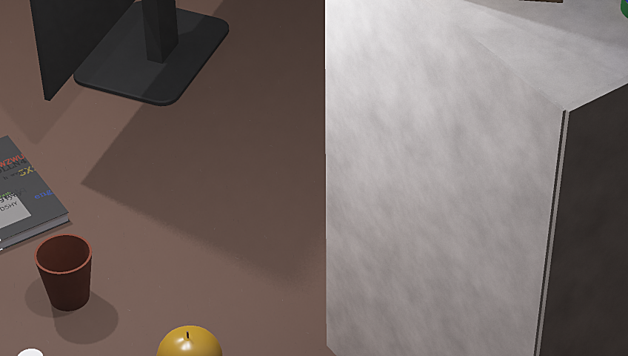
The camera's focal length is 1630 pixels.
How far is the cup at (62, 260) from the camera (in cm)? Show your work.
Physical size ≈ 9.6 cm
Edges: (62, 233), (62, 310)
Size in the image = 310 − 233 = 77 px
Depth = focal length × physical size ÷ size in the image = 1630 × 9.6 ÷ 77 = 203.2 cm
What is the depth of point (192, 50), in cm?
243.9
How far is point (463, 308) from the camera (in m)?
1.672
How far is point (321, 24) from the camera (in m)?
2.504
